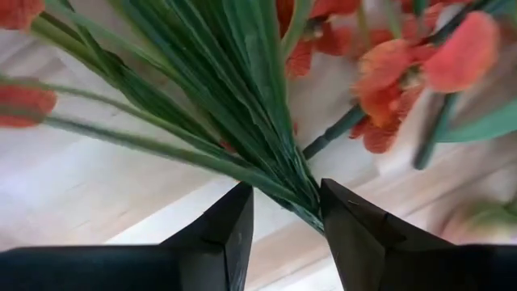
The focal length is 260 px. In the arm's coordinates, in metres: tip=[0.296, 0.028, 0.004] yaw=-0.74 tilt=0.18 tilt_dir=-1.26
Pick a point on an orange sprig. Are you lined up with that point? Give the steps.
Orange sprig: pixel (20, 21)
Spot straight below the gripper: (288, 188)
Offset right in the image ≈ -0.086 m
Offset up in the image ≈ 0.065 m
Image right, in the arm's axes = (cos(yaw), sin(yaw)) = (cos(-0.74), sin(-0.74)) = (0.738, -0.674)
Image up, in the arm's axes = (-sin(yaw), cos(yaw)) = (0.674, 0.738)
Move = offset right × image right + offset up × image up = -0.086 × (0.738, -0.674) + 0.065 × (0.674, 0.738) = (-0.020, 0.106) m
New position = tip + move = (0.296, 0.028) + (-0.020, 0.106) = (0.276, 0.134) m
Distance to move = √((-0.020)² + 0.106²) = 0.108 m
Lined up (within 0.02 m)? 0.108 ≥ 0.02, so no
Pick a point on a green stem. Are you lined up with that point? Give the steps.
Green stem: pixel (439, 128)
Spot straight below the gripper: (288, 188)
Offset right in the image ≈ 0.074 m
Offset up in the image ≈ 0.020 m
Image right, in the arm's axes = (cos(yaw), sin(yaw)) = (cos(-0.74), sin(-0.74)) = (0.738, -0.674)
Image up, in the arm's axes = (-sin(yaw), cos(yaw)) = (0.674, 0.738)
Move = offset right × image right + offset up × image up = 0.074 × (0.738, -0.674) + 0.020 × (0.674, 0.738) = (0.068, -0.035) m
New position = tip + move = (0.296, 0.028) + (0.068, -0.035) = (0.364, -0.007) m
Distance to move = √(0.068² + (-0.035)²) = 0.076 m
Lined up (within 0.02 m)? 0.076 ≥ 0.02, so no
